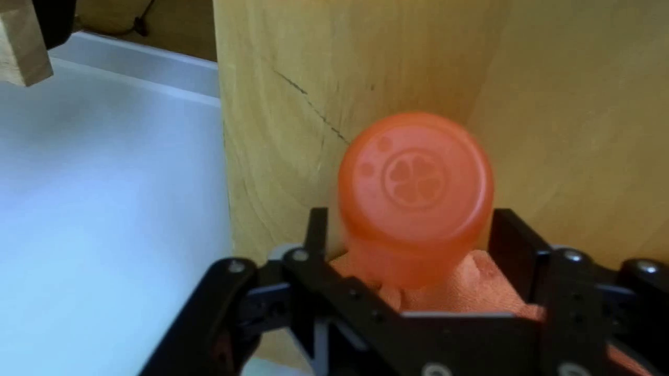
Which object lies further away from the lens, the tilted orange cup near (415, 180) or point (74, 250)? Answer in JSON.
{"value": "point (74, 250)"}
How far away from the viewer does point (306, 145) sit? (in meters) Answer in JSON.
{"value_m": 0.241}
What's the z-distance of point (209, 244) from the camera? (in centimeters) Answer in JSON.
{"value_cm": 62.8}
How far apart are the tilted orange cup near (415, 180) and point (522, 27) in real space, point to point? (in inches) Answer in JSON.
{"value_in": 3.8}
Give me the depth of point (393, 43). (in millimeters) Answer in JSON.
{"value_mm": 191}
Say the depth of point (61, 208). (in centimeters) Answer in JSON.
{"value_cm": 65.2}
